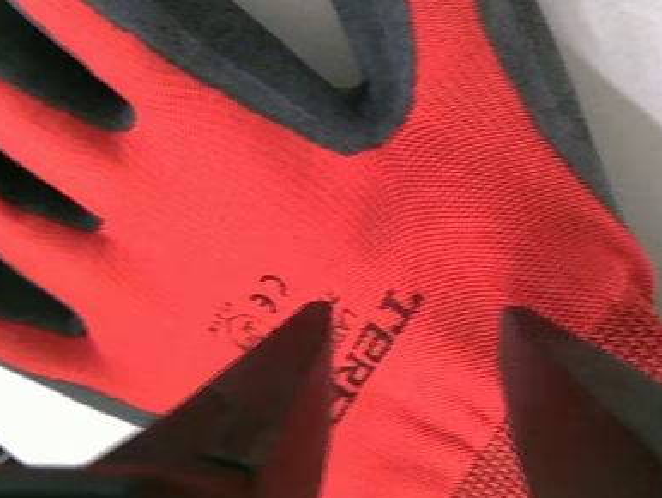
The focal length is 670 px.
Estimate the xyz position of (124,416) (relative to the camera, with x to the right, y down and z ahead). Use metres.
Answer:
(-0.048, 0.038, 0.157)

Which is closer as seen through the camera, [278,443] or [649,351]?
[278,443]

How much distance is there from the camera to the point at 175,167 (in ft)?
0.416

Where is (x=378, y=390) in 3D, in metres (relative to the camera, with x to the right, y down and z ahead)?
(0.009, 0.027, 0.129)

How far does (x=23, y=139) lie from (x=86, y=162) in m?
0.014

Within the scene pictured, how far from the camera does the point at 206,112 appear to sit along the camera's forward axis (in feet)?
0.396

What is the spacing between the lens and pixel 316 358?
0.085m

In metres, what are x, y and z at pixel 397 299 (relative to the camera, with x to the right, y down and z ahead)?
(0.012, 0.009, 0.121)

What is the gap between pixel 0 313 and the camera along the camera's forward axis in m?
0.156

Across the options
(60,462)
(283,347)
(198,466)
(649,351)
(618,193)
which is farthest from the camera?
(60,462)

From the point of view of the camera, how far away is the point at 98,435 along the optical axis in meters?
0.213

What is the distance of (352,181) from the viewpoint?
0.389 ft

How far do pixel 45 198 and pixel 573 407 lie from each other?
116mm

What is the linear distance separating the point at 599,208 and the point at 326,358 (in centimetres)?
5.4

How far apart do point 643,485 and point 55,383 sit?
0.133m

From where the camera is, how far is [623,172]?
0.132 metres

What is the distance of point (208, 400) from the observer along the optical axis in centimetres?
7.1

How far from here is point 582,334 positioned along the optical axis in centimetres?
10.9

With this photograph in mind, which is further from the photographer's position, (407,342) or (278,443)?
(407,342)

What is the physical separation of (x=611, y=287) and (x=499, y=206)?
23 mm

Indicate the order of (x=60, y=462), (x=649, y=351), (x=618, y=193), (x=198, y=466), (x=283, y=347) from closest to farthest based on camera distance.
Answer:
(x=198, y=466) < (x=283, y=347) < (x=649, y=351) < (x=618, y=193) < (x=60, y=462)

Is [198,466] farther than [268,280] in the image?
No
